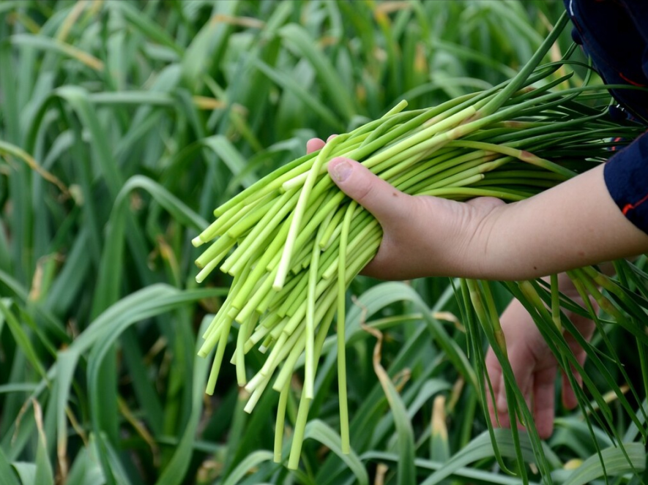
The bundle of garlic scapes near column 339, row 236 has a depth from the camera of seventy-seven centimetres.
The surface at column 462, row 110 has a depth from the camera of seventy-eight centimetres.
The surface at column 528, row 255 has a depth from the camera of seventy-five centimetres.
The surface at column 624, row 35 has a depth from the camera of seventy-six centimetres.
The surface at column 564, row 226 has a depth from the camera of seventy-three centimetres.
